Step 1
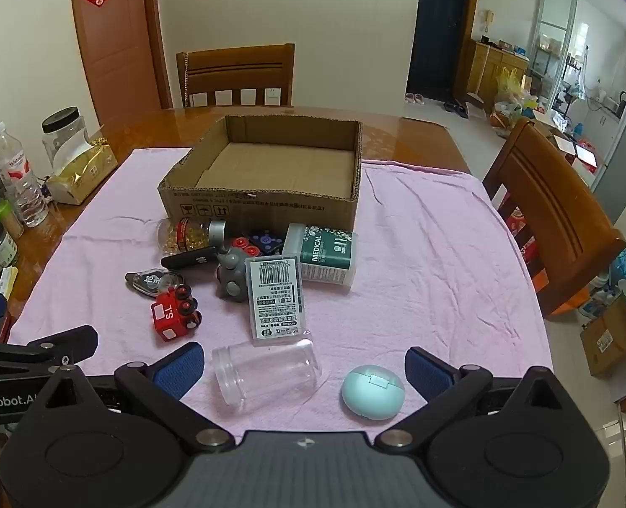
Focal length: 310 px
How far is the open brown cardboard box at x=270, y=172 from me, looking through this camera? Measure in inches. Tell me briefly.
It's about 19.2 inches away.
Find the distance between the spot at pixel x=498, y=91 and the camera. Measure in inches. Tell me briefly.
It's 111.4 inches away.
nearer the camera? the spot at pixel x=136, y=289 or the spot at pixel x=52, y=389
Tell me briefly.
The spot at pixel x=52, y=389 is the nearer one.
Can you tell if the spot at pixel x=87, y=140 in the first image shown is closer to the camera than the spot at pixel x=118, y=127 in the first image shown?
yes
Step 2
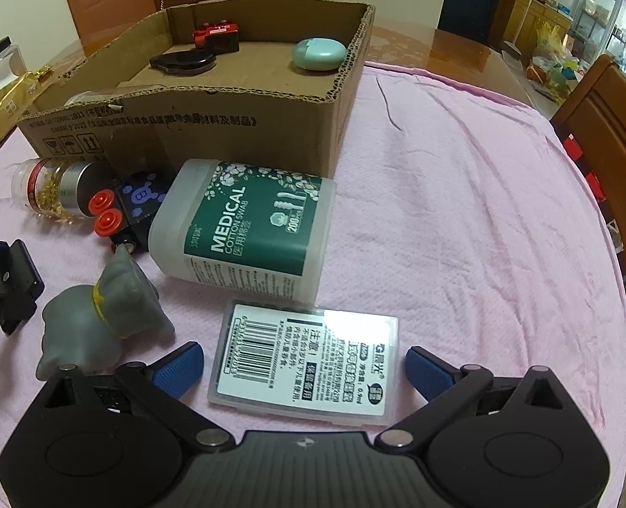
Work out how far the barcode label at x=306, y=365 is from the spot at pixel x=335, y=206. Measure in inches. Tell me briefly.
It's about 3.9 inches.
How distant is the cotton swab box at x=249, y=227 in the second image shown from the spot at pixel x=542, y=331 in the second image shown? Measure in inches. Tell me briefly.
Somewhere around 7.0 inches.
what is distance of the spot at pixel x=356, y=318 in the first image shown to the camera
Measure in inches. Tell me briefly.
Close to 13.0 inches.
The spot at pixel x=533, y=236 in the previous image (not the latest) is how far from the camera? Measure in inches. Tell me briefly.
Roughly 19.4 inches.
